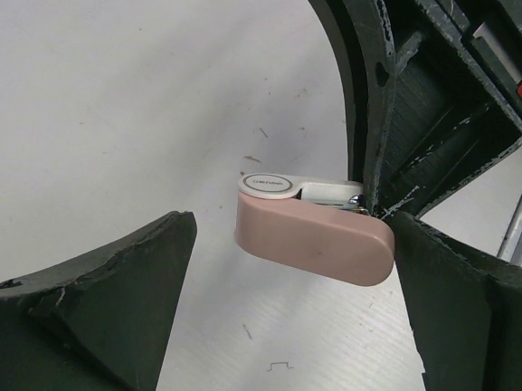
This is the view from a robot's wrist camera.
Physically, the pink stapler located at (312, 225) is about 60 millimetres in length.
